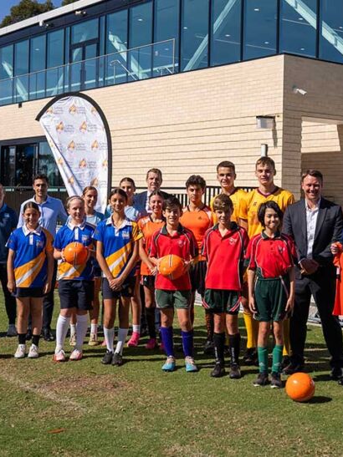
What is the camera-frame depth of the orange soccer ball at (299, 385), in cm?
607.4
